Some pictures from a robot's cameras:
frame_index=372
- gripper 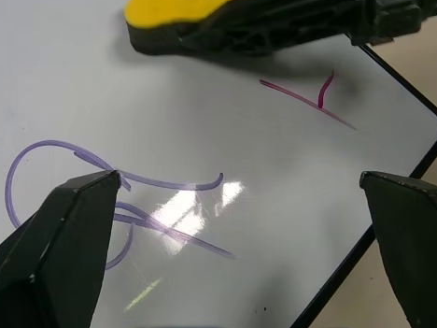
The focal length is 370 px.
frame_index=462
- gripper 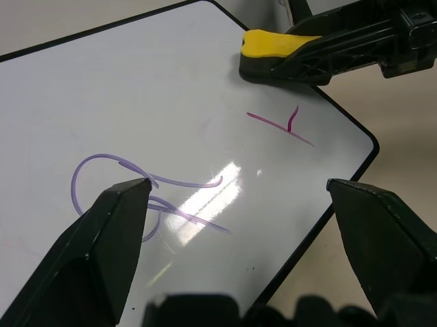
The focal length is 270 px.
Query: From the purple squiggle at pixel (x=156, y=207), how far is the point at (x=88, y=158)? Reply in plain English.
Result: The direct distance between the purple squiggle at pixel (x=156, y=207) and the point at (x=88, y=158) works out to 0.045 metres.
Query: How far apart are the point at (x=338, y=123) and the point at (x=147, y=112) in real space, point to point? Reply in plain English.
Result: The point at (x=338, y=123) and the point at (x=147, y=112) sit about 0.146 metres from each other.
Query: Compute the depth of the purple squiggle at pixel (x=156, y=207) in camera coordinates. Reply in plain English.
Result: The distance between the lens and the purple squiggle at pixel (x=156, y=207) is 0.141 metres.
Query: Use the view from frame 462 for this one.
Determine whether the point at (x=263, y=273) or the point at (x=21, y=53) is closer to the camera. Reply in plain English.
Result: Comparing the point at (x=263, y=273) and the point at (x=21, y=53), the smaller distance from the camera belongs to the point at (x=263, y=273).
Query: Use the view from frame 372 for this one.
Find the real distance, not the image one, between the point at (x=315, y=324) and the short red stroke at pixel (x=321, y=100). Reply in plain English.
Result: Between the point at (x=315, y=324) and the short red stroke at pixel (x=321, y=100), the distance is 0.105 metres.
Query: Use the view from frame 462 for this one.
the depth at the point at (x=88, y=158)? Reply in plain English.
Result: The range from the camera to the point at (x=88, y=158) is 0.144 metres.
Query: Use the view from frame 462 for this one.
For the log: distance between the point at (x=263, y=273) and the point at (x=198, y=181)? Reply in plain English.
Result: From the point at (x=263, y=273) to the point at (x=198, y=181) it is 0.060 metres.
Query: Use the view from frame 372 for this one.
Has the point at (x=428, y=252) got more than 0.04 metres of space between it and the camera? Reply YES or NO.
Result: YES.
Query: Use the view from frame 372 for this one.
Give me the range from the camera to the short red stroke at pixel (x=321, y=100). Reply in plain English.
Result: Measured from the camera, the short red stroke at pixel (x=321, y=100) is 0.185 metres away.
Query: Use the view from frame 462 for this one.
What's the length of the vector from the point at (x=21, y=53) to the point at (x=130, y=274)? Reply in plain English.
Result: The point at (x=130, y=274) lies at a distance from the point at (x=21, y=53) of about 0.164 metres.
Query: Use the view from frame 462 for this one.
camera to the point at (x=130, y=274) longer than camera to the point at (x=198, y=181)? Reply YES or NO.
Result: NO.
